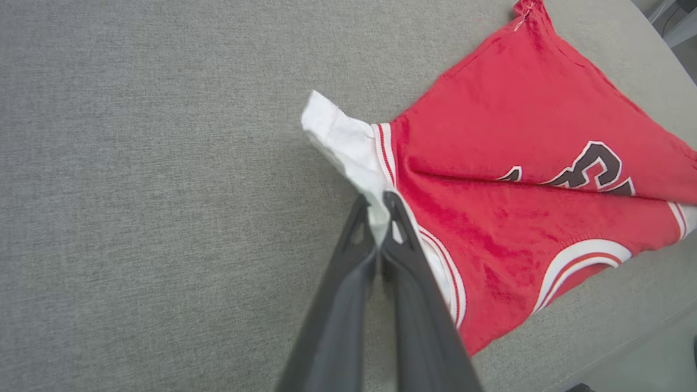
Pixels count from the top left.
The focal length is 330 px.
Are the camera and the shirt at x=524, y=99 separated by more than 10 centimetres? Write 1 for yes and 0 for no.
1
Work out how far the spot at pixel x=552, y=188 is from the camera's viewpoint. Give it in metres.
I'd estimate 0.247 metres.
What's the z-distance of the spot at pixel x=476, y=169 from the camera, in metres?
0.220 metres, roughly.
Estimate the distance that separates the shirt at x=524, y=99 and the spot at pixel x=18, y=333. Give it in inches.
Roughly 14.2 inches in a straight line.
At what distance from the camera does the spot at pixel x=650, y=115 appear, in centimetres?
35.7 centimetres from the camera.
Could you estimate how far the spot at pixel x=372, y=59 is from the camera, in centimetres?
The depth is 25.3 centimetres.
